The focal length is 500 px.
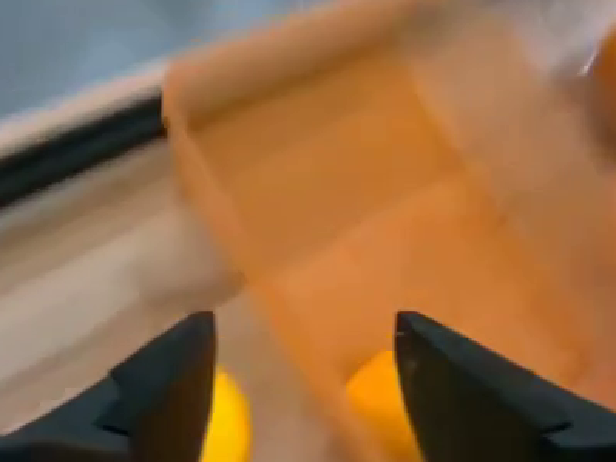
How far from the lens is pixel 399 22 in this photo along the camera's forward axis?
30.7 cm

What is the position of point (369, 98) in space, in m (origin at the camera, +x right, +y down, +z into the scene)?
(0.038, -0.083, 0.320)

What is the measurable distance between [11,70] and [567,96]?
1173 mm

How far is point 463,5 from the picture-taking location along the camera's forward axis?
0.291 metres

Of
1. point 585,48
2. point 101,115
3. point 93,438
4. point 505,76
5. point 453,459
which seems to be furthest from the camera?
point 585,48

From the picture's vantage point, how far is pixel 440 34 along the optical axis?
1.023 feet

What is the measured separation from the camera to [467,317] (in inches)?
11.64

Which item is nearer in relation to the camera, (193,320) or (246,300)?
(193,320)

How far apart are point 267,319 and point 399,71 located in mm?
183

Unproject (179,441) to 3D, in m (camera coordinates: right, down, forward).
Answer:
(-0.019, 0.032, 0.073)

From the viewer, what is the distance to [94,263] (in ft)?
0.792

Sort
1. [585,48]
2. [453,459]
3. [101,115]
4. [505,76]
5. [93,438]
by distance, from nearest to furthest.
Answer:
[93,438]
[453,459]
[101,115]
[505,76]
[585,48]

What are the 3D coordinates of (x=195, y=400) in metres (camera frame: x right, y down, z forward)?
(-0.019, 0.028, 0.080)

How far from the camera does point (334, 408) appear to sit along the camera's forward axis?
0.251 m

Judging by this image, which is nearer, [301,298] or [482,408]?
[482,408]

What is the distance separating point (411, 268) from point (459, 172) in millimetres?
74

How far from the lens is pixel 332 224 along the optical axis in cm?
28.7

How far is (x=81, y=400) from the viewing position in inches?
2.49

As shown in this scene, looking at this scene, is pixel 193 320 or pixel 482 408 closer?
pixel 482 408

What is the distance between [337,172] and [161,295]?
124 millimetres

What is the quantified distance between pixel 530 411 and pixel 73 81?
1.285 metres

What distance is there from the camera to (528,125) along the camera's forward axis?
0.981 feet
